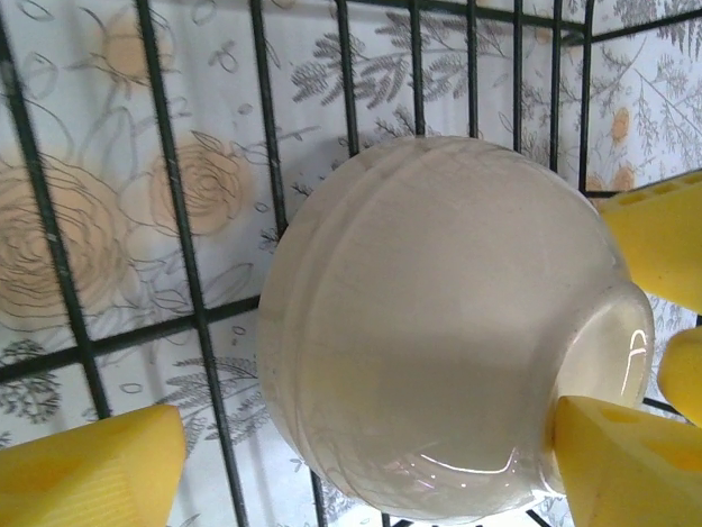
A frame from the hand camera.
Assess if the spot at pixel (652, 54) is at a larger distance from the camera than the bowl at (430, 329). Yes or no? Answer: yes
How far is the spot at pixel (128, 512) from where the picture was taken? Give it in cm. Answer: 7.5
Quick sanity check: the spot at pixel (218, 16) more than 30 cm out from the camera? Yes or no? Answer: no
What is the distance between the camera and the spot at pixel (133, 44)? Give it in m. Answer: 0.113
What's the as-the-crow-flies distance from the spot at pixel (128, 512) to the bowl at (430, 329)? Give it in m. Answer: 0.064
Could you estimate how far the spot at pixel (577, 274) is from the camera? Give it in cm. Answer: 9.6
